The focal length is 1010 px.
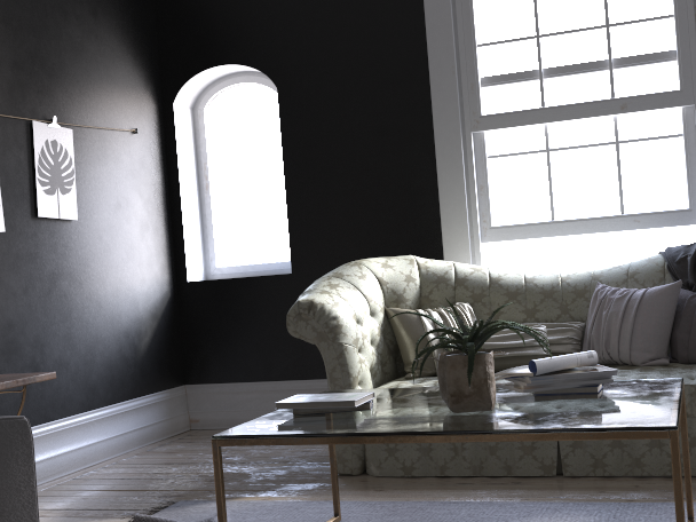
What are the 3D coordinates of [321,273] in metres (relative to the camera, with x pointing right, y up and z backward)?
(-0.19, -0.08, -7.07)

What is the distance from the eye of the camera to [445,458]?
507 centimetres

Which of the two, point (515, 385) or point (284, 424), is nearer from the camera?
point (284, 424)

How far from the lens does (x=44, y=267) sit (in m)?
5.94

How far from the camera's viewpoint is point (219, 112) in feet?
25.2

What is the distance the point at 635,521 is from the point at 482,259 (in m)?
2.88

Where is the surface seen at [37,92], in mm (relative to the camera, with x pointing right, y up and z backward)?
(-1850, 1004, -6026)

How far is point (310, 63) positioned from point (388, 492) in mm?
3383

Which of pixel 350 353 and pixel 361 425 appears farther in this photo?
pixel 350 353

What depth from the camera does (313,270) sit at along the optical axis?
7.10 metres

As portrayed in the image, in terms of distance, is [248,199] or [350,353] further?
[248,199]

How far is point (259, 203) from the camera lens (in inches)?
299

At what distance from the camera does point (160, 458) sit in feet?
20.5

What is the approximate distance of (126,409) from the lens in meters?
6.63

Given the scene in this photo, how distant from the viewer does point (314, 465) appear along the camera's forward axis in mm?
5652

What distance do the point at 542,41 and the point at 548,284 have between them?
1612mm

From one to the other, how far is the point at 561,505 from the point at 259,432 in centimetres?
163

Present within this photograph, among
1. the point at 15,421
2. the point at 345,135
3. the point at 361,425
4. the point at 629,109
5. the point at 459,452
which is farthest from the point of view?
the point at 345,135

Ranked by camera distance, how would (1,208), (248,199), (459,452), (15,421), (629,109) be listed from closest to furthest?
(15,421) < (459,452) < (1,208) < (629,109) < (248,199)

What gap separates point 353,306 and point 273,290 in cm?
175

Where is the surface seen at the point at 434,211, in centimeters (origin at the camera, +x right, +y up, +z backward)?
(58, 33, -681)

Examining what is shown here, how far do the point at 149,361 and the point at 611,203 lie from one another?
3261 millimetres

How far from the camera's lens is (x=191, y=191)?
7.59 m
